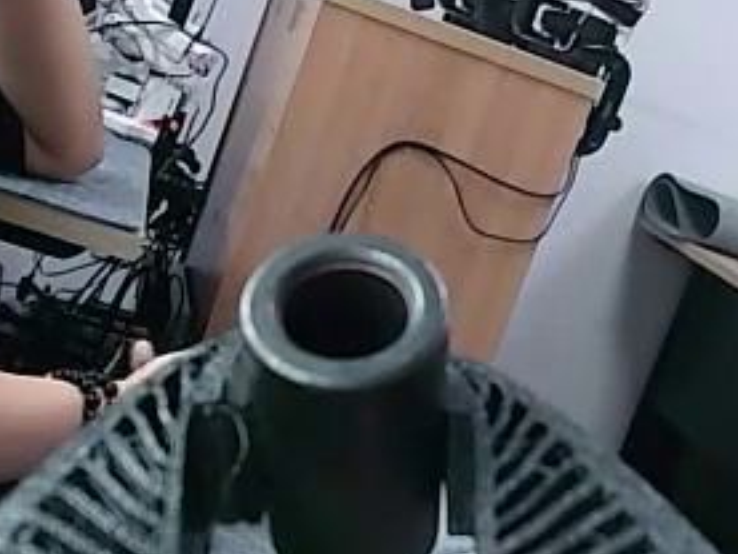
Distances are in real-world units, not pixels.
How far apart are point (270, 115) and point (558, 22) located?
1.353 ft

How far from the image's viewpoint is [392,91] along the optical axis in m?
1.23

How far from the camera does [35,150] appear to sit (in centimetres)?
84.5

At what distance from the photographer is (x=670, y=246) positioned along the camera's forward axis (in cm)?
233.5

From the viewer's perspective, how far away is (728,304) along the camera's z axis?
2362 mm

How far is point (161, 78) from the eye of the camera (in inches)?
40.62

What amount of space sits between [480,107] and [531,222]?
151mm

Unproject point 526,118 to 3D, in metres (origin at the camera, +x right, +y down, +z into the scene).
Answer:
(0.170, -0.171, 1.291)

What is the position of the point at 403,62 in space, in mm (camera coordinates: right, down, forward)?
(35, -218, 1218)

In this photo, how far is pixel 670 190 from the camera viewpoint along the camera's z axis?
7.530ft

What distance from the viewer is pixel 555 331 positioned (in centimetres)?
238.7

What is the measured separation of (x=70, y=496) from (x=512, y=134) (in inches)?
47.77

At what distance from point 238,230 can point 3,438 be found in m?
0.66

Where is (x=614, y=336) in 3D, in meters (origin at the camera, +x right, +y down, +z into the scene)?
(0.486, 0.118, 2.409)

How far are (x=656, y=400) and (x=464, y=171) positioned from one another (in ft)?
4.49

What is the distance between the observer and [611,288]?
2375mm

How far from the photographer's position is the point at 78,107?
823 mm
